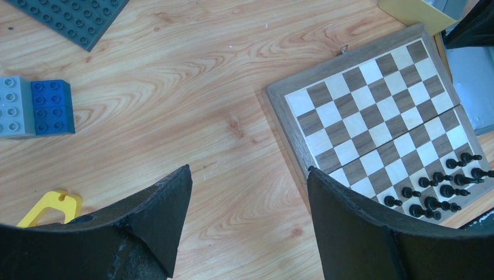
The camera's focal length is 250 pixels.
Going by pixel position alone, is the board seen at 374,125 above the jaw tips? yes
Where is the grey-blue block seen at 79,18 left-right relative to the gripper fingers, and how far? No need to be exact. left: 22 centimetres
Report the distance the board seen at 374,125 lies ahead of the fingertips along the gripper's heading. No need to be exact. about 17 centimetres
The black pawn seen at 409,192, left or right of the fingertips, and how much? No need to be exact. right: 23 centimetres
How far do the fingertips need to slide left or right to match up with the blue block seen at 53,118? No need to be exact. left: 23 centimetres
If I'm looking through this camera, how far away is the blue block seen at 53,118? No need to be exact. about 29 centimetres
